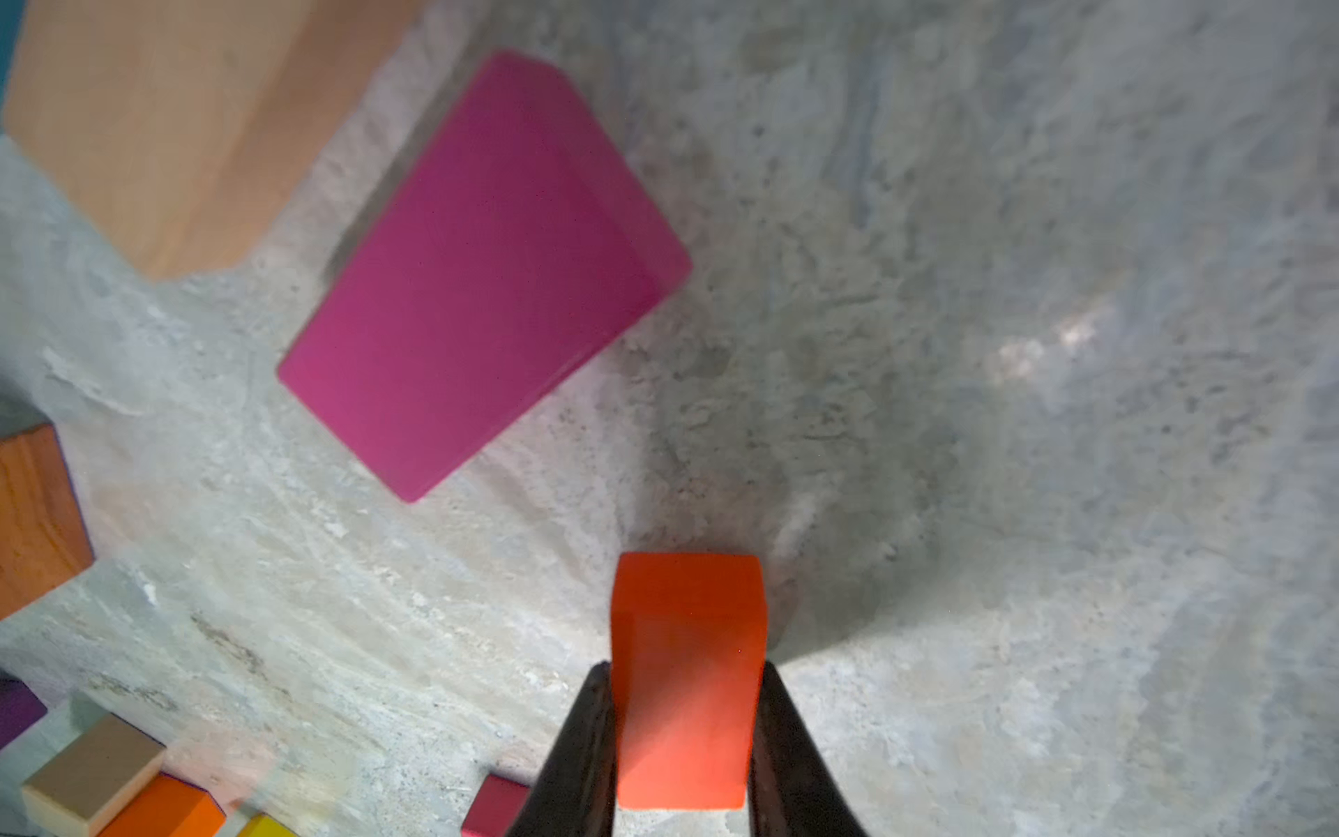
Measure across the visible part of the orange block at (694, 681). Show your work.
True size ≈ 2.4 cm
Edges: (611, 681), (760, 681)
Size in pixels = 760 - 611 = 149 px
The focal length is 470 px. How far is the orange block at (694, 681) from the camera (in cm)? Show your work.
Depth = focal length · true size / size in pixels = 470 · 2.4 / 149 = 7.6 cm
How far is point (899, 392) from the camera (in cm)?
6.7
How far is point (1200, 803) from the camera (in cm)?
9.5
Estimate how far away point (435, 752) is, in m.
0.155
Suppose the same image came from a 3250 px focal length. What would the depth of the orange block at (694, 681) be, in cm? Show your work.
Depth = focal length · true size / size in pixels = 3250 · 2.4 / 149 = 52.3 cm
